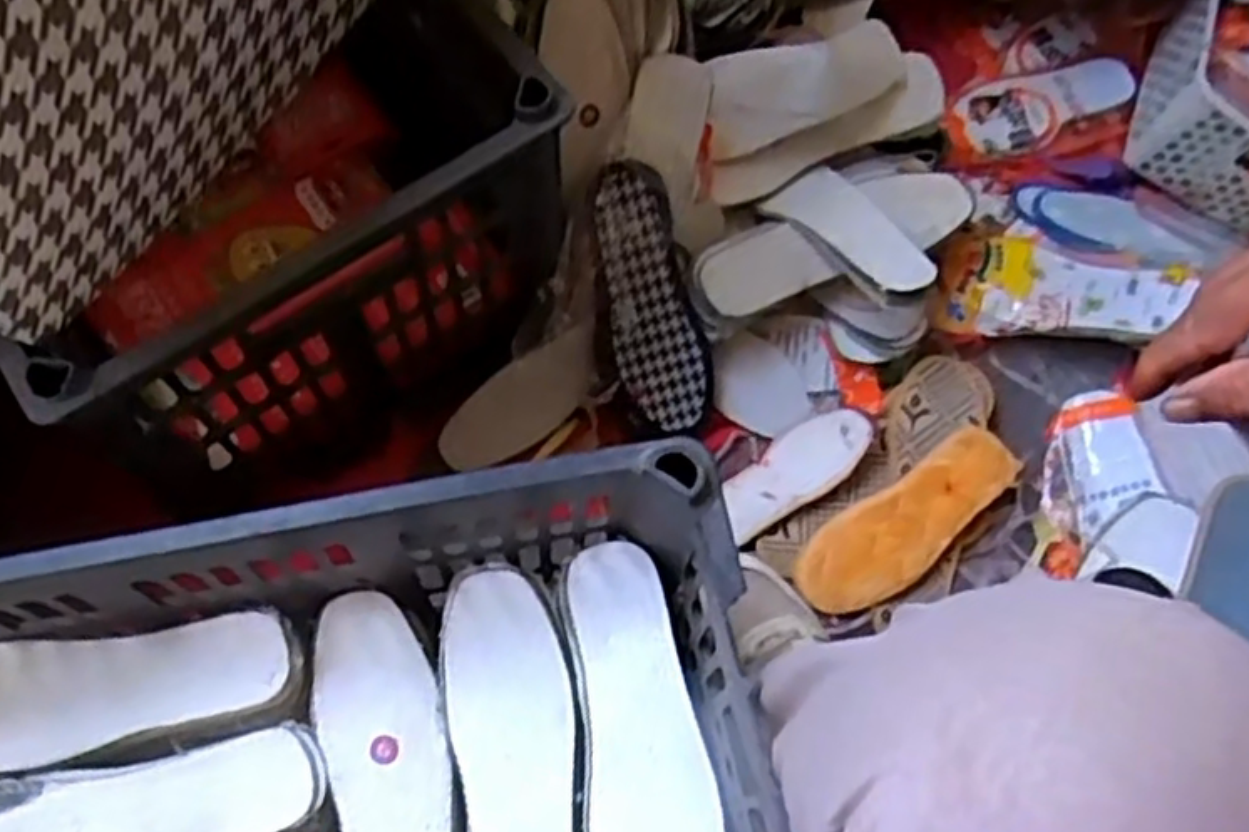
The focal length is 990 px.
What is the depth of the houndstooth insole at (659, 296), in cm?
72.3
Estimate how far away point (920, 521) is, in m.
0.709
